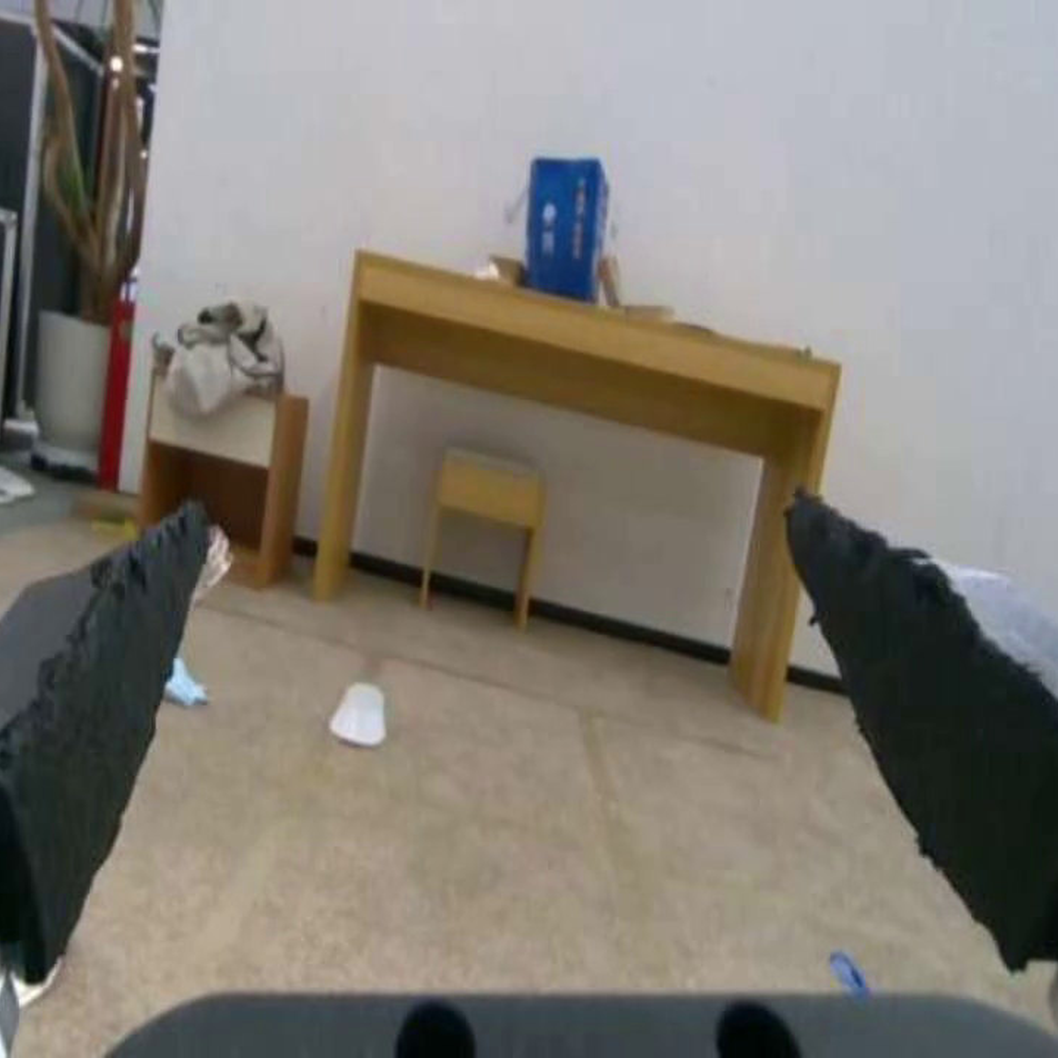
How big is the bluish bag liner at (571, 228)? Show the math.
True size ≈ 21.7 cm
Edges: (528, 226), (604, 230)
Size in pixels = √((604 - 528)² + (230 - 226)²) = 76 px
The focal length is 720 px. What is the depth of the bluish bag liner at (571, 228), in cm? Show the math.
Distance from the camera = focal length × true size / size in pixels = 720 × 21.7 / 76 = 205.6 cm
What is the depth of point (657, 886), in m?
1.134
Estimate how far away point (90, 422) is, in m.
2.821
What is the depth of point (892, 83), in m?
2.256
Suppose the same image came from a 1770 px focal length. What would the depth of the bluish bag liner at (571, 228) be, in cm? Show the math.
Distance from the camera = focal length × true size / size in pixels = 1770 × 21.7 / 76 = 505.4 cm
